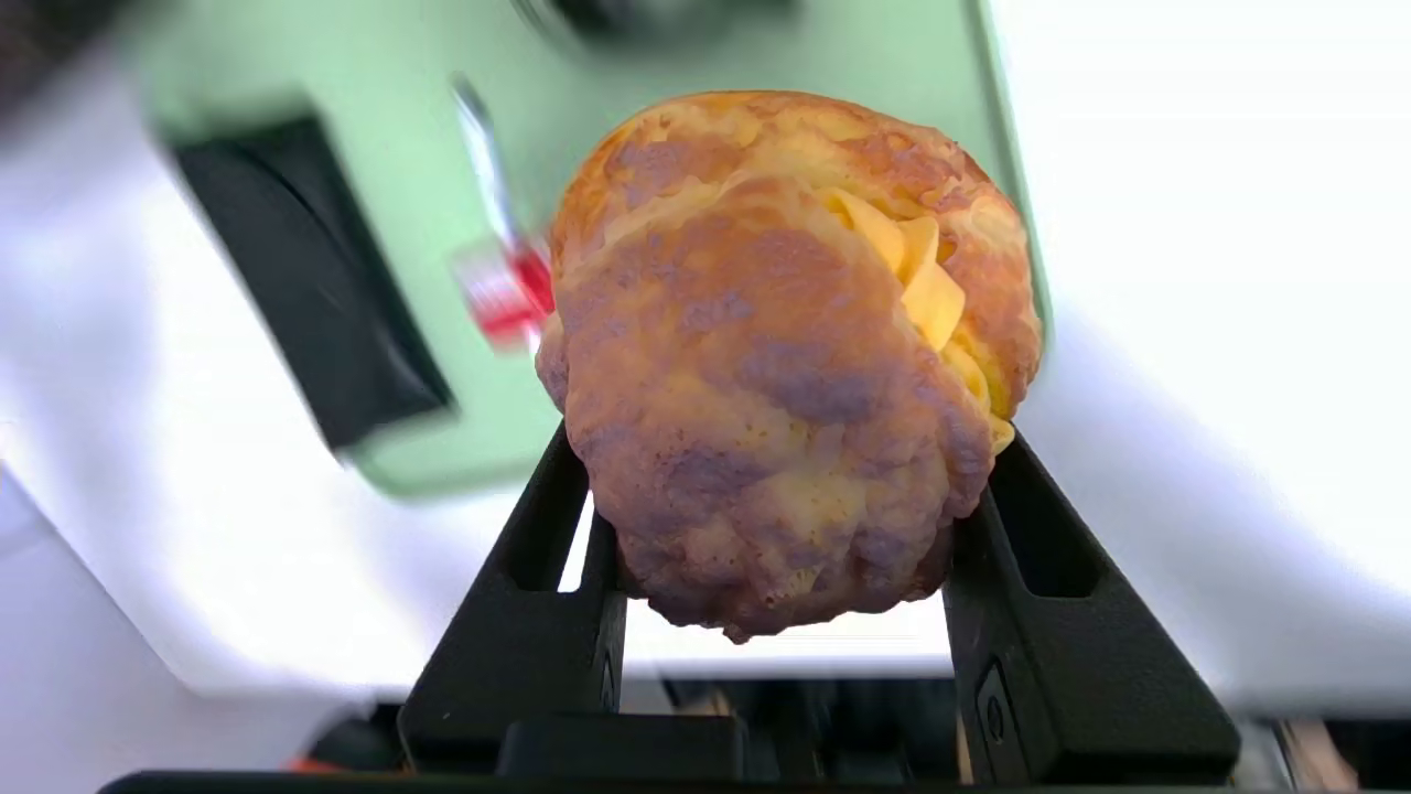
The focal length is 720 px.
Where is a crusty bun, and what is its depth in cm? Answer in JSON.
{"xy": [786, 439], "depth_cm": 8.3}
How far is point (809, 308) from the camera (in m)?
0.080
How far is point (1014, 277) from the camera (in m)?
0.098
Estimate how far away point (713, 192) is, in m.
0.090
